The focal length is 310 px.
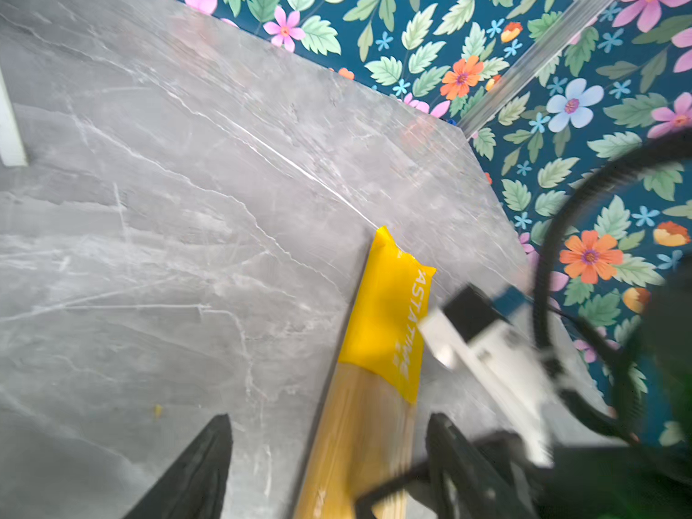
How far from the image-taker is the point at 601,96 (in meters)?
0.56

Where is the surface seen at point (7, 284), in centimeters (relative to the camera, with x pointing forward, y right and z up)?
(17.1, -20.1, -1.4)

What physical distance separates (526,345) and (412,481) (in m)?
0.09

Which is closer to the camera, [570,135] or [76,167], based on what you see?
[76,167]

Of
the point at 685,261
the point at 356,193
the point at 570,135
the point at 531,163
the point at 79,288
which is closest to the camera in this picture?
the point at 685,261

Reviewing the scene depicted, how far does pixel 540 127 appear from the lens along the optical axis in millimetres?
637

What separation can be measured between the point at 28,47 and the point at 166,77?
10.4 cm

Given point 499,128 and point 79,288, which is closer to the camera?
point 79,288

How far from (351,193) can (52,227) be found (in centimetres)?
28.4

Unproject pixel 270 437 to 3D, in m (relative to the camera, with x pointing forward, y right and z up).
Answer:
(0.214, -0.054, -0.118)

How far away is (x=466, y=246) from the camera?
0.48m

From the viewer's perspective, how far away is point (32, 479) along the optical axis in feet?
0.47

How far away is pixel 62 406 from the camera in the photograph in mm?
162

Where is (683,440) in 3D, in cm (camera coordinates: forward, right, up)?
(10.2, 10.6, -5.3)

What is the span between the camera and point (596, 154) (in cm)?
56.1

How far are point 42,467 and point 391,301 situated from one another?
25.7 cm

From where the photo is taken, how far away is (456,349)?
188 mm

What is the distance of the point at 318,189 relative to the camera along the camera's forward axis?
1.165 feet

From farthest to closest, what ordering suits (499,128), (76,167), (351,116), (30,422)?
(499,128) > (351,116) > (76,167) > (30,422)

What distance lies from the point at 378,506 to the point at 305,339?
123 mm

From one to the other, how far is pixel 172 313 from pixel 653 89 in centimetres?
73.4

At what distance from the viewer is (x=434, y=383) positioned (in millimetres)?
323

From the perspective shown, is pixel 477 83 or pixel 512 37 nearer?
pixel 512 37
